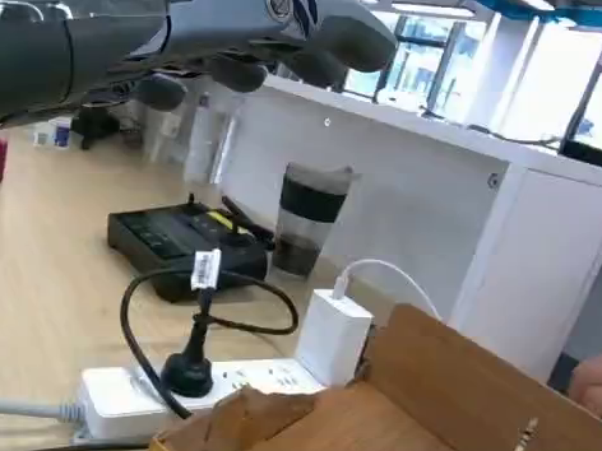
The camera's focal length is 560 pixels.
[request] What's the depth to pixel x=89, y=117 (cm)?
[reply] 117.2
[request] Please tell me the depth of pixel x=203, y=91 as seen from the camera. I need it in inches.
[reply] 44.9
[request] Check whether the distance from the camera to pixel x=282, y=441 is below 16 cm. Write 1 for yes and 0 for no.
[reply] 0
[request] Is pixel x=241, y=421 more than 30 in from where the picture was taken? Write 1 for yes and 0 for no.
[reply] 0
